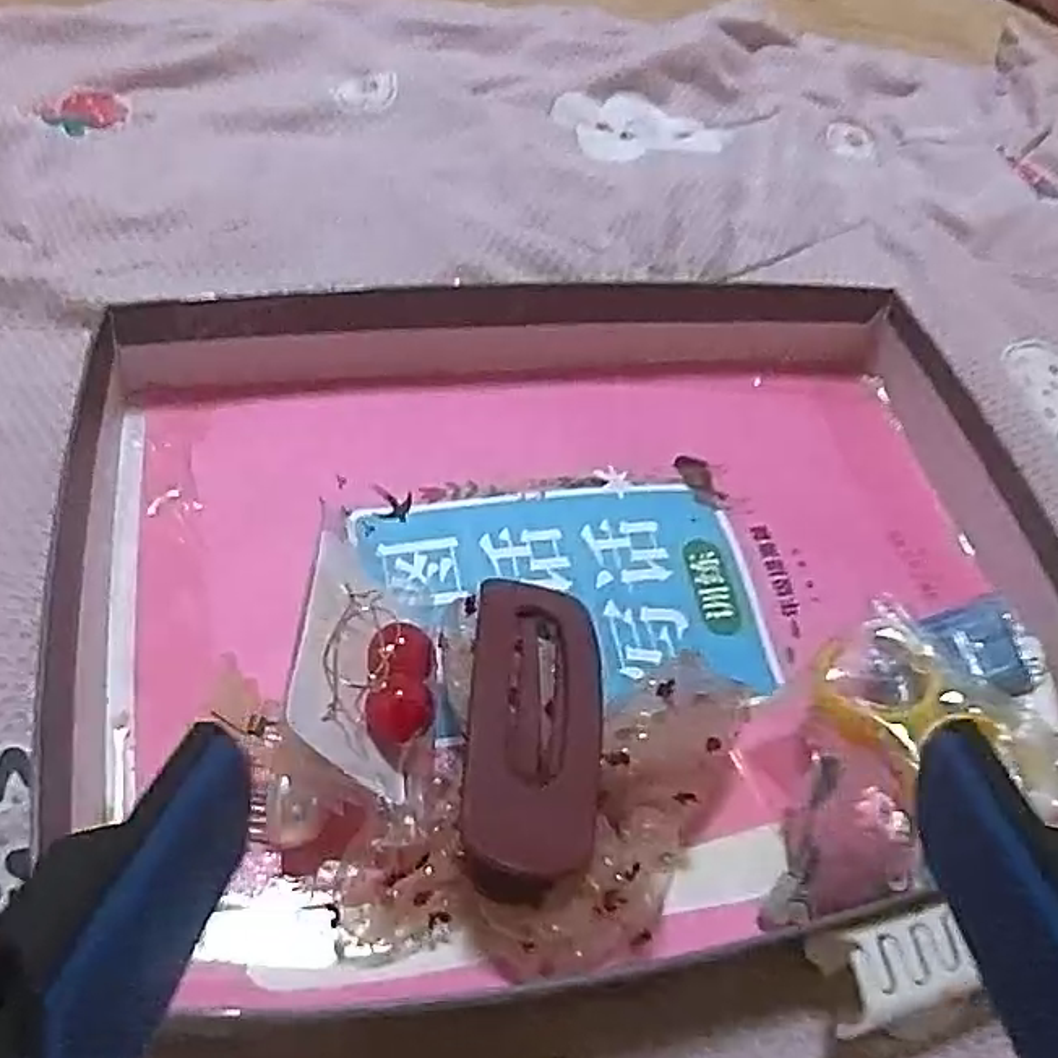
Before I do anything, I need to know how wide the maroon clip near [523, 750] is. Answer in cm. Just the number.
3.3
